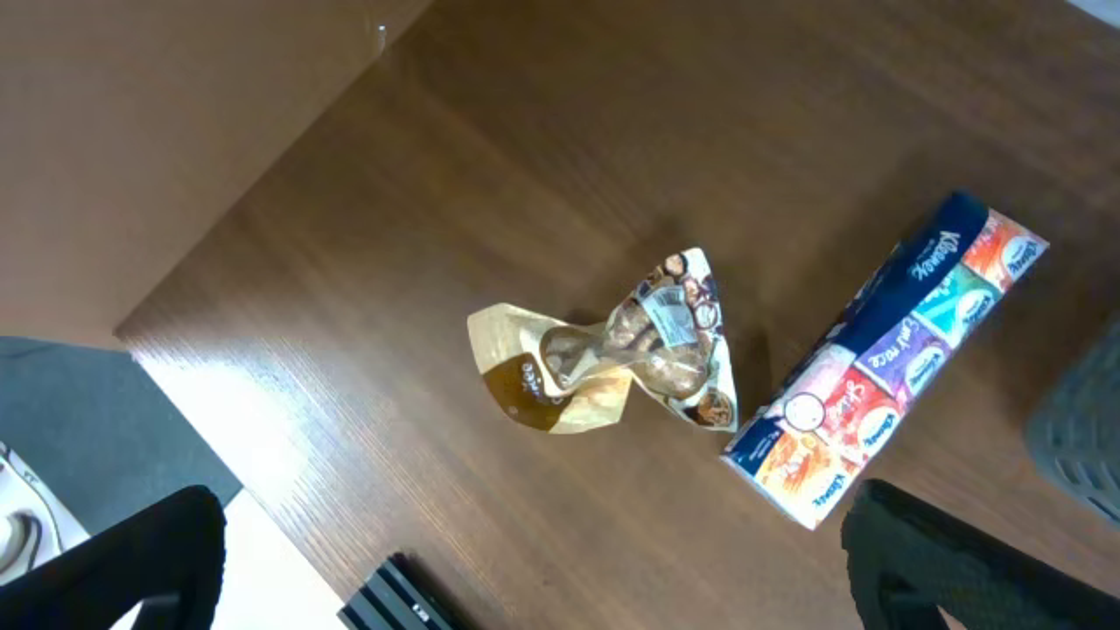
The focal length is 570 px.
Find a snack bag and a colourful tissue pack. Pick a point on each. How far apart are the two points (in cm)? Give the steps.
Snack bag: at (562, 368), depth ≈ 43.8 cm
Colourful tissue pack: at (814, 436), depth ≈ 39.3 cm
Difference in the image plane ≈ 18.0 cm
Depth difference = 43.8 − 39.3 = 4.5 cm
Total distance = √(difference in the image plane² + depth difference²) = √(18.0² + 4.5²) = 18.6 cm
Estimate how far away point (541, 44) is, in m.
0.555
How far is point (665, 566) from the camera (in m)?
0.444
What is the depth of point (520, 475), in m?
0.472
